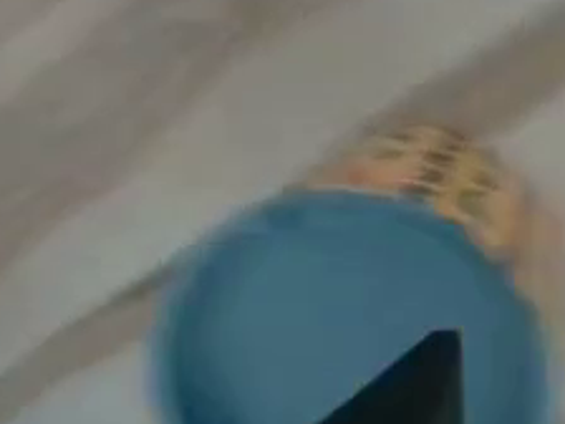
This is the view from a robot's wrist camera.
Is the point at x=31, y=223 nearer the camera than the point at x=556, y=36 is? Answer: No.
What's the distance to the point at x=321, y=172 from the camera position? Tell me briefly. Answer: Roughly 17.7 centimeters from the viewpoint.
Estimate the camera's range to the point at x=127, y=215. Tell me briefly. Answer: Estimated at 19.4 centimeters.
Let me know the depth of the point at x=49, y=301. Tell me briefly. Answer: The point at x=49, y=301 sits about 20.4 centimeters away.
